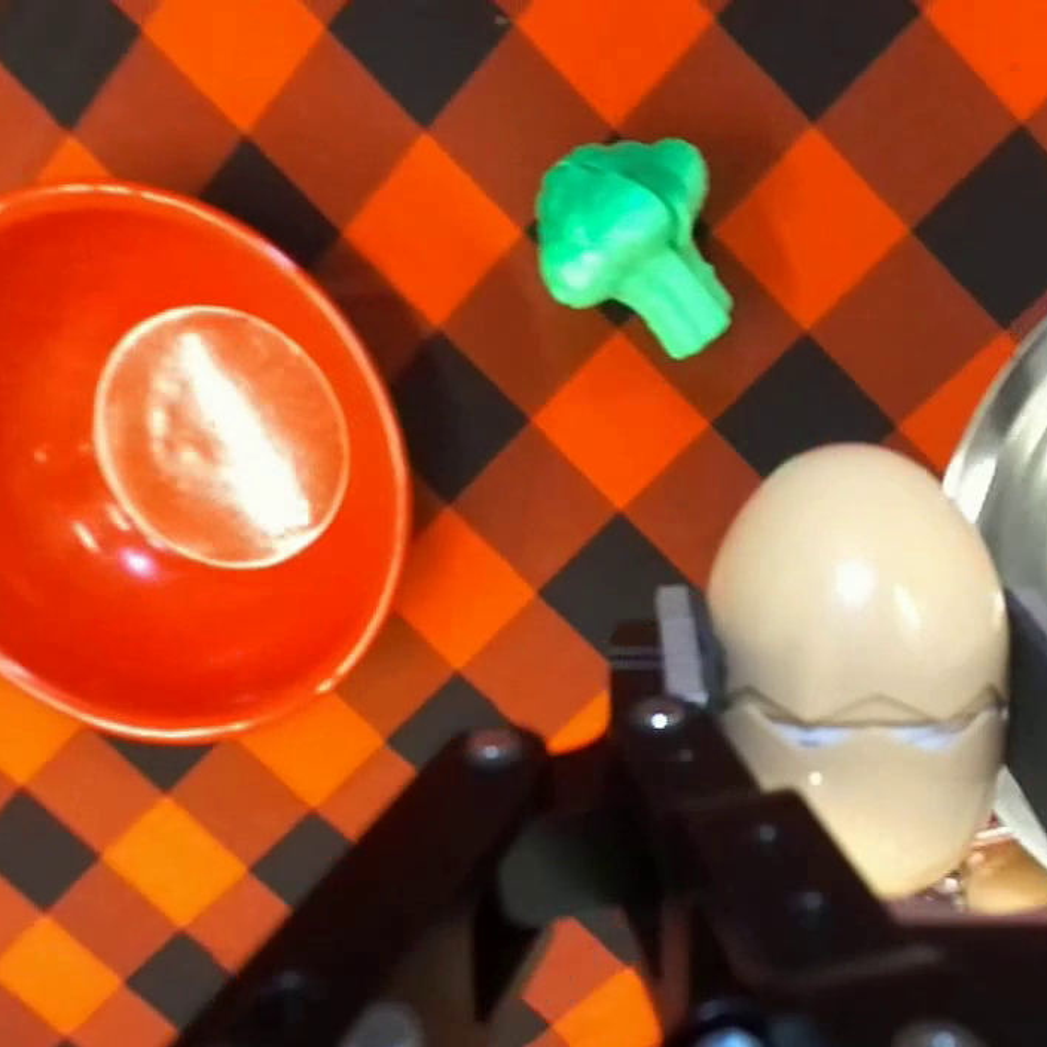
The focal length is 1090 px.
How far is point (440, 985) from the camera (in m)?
0.093
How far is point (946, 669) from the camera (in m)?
0.146
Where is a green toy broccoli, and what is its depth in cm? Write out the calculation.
Position in the image: (623, 191)
Opposite edges: (540, 271), (691, 241)
Size in pixels = √((691 - 540)² + (271 - 241)²) = 154 px
True size ≈ 4.0 cm
Depth = focal length · true size / size in pixels = 1090 · 4.0 / 154 = 28.3 cm
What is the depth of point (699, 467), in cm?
34.1
